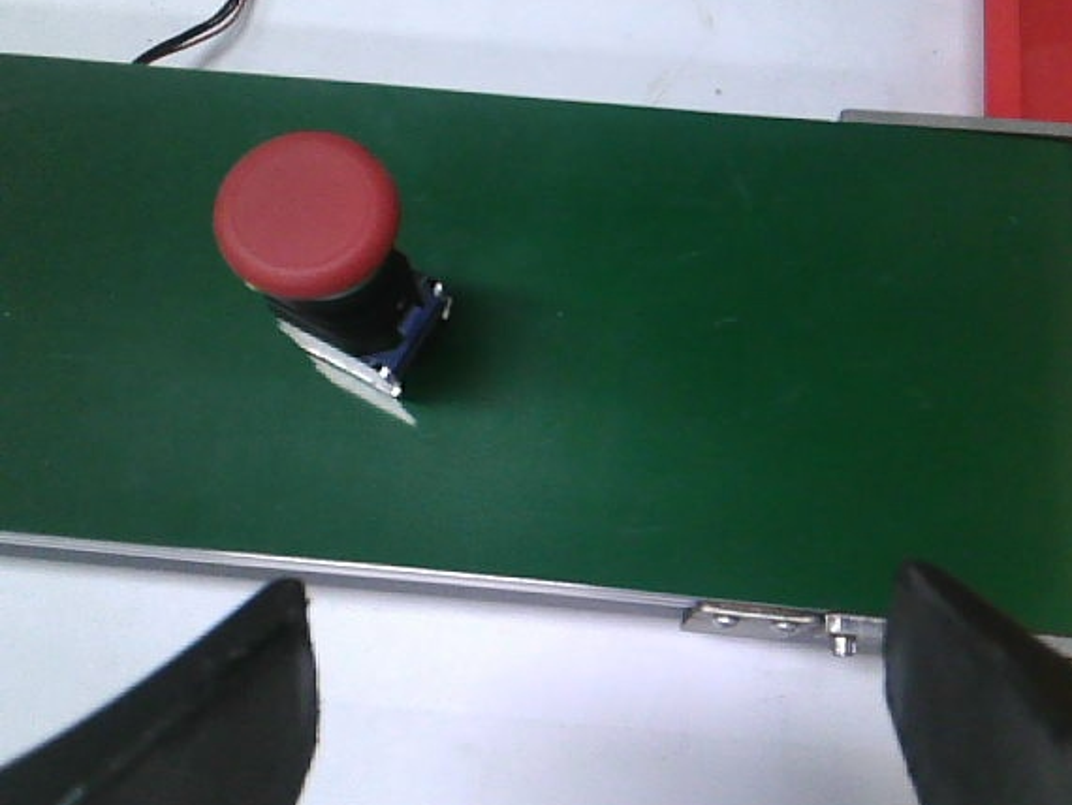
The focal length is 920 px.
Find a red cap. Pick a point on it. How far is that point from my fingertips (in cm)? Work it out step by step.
Where the fingertips would meet: pixel (612, 641), depth: about 11.7 cm
Red cap: pixel (307, 213), depth: about 18.7 cm
Ahead = object depth - fingertip depth = 18.7 - 11.7 = 7.0 cm
Right of the fingertips: about -6.1 cm
Down from the fingertips: about -6.8 cm
Distance = sqrt(ahead^2 + right^2 + down^2) = sqrt(7.0^2 + (-6.1)^2 + (-6.8)^2) = 11.5 cm
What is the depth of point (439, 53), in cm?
37.9
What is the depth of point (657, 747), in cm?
29.8
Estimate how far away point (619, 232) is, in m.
0.279
